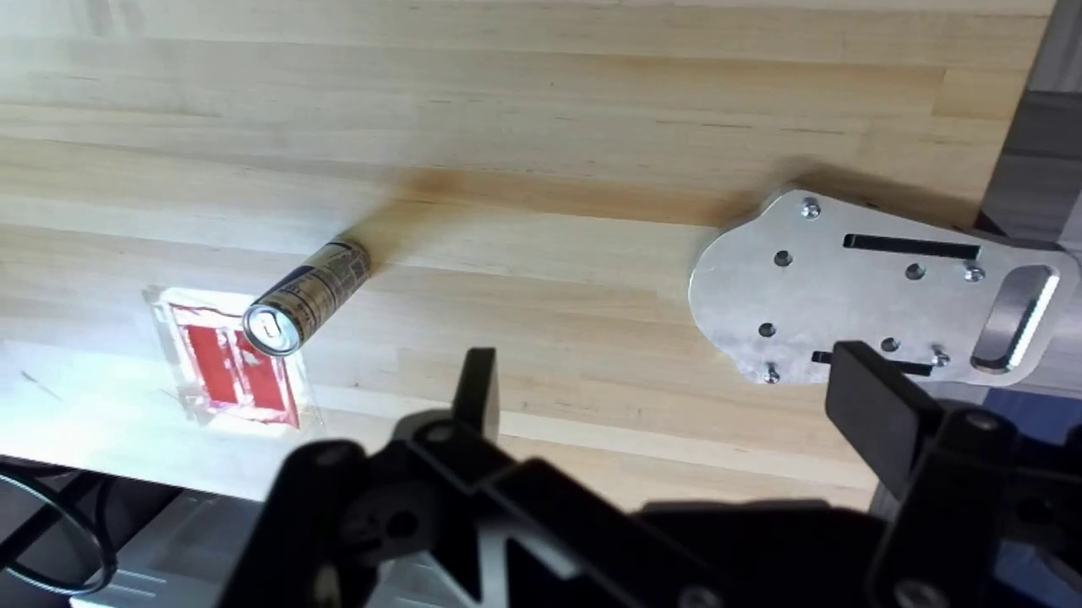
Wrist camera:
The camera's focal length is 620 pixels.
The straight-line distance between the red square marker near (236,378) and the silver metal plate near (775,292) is 61.2 cm.
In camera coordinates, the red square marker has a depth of 74.1 cm.
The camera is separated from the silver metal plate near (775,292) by 52.6 cm.
